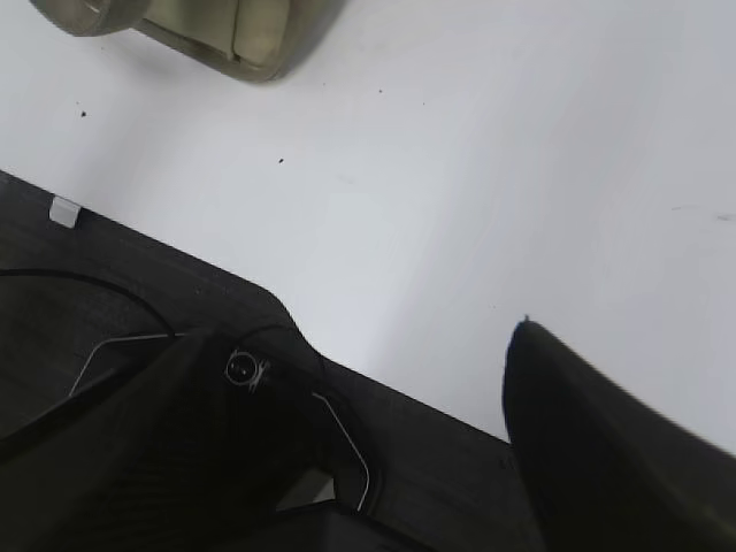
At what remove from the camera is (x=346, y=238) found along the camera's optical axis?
0.376 m

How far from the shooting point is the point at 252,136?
394 millimetres

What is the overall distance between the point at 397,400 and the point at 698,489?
1.076 ft

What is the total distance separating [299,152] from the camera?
15.33 inches

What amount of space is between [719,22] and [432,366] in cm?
30.2

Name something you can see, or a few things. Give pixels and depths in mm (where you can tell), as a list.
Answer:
- black base strip [138,277]
- bag [230,33]: 385 mm

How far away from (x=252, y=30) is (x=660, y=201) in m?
0.291

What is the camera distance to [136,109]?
0.404m

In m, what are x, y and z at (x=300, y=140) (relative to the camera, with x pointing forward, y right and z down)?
(0.391, -0.048, -0.079)

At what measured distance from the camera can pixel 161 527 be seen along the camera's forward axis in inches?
3.52

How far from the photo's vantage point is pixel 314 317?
0.367 m

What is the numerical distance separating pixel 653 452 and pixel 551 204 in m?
0.313

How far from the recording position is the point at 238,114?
397mm

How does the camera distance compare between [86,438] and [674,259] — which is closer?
[86,438]

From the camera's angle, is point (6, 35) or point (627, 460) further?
point (6, 35)

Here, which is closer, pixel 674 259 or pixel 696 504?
pixel 696 504

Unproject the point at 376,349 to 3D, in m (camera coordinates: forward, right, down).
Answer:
(0.361, 0.004, 0.060)

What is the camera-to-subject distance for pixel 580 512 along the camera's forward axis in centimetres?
8.7
